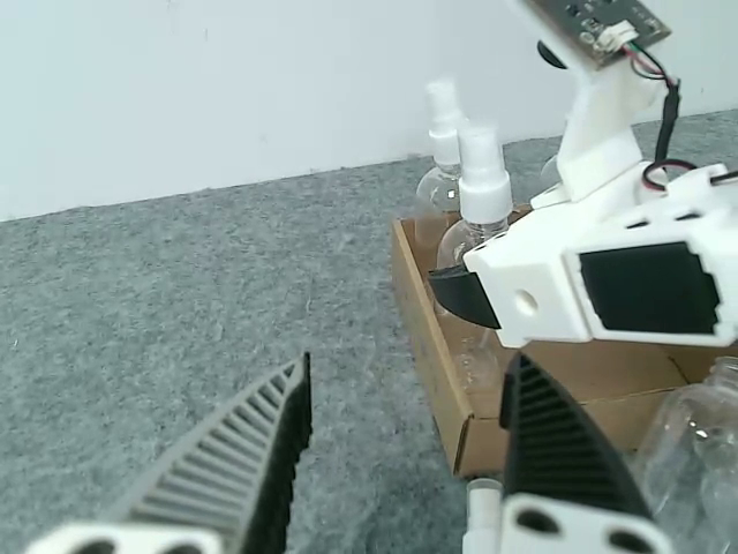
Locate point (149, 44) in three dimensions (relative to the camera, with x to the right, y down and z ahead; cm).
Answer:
(-20.2, -21.8, 48.2)

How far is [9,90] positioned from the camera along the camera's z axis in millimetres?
481

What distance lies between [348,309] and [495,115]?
13.21 inches

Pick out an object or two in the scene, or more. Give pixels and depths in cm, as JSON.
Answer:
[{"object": "cardboard box", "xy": [428, 330], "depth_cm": 30.2}]

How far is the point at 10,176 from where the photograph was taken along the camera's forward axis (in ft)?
1.737

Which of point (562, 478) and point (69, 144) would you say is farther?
point (69, 144)

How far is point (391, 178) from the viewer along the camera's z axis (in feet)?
1.802

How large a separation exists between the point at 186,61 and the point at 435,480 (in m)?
0.437

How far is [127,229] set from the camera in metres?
0.500

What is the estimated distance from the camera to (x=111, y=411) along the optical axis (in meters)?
0.342

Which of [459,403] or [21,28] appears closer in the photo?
[459,403]

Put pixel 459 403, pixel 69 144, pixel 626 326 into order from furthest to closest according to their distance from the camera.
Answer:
pixel 69 144, pixel 459 403, pixel 626 326

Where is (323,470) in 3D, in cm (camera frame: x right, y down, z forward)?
(-2.6, 10.9, 30.0)

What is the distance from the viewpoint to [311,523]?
278mm

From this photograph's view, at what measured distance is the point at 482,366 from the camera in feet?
1.124

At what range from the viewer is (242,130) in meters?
0.554

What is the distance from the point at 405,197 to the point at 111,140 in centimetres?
30.4

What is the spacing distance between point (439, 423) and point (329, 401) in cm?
7.5
